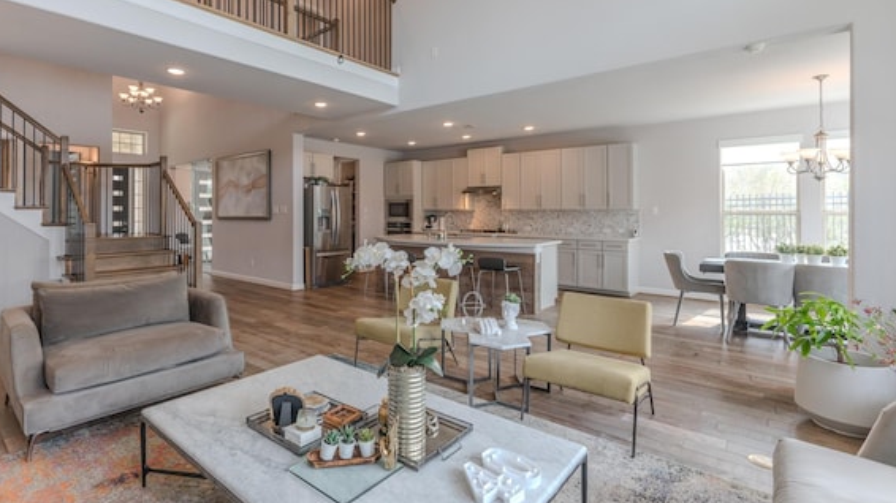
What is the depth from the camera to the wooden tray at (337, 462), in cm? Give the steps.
Edge pixels: (305, 458), (377, 458)
Real size across the view ~ 25.6 cm
Size in pixels = 377 - 305 = 72 px
Focal length ~ 450 px
Depth = focal length * real size / size in pixels = 450 * 25.6 / 72 = 160.0 cm
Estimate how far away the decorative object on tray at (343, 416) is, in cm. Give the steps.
Edge pixels: (322, 423), (362, 411)
Real size across the view ~ 17.9 cm
Size in pixels = sqrt((362 - 322)**2 + (423 - 411)**2) = 42 px
Depth = focal length * real size / size in pixels = 450 * 17.9 / 42 = 191.8 cm
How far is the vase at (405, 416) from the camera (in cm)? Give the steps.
Edge pixels: (406, 367), (406, 460)
Real size across the view ~ 34.1 cm
Size in pixels = 460 - 367 = 93 px
Depth = focal length * real size / size in pixels = 450 * 34.1 / 93 = 165.0 cm
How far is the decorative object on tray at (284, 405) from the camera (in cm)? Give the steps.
Edge pixels: (282, 387), (282, 429)
Real size across the view ~ 17.4 cm
Size in pixels = 429 - 387 = 42 px
Depth = focal length * real size / size in pixels = 450 * 17.4 / 42 = 186.4 cm
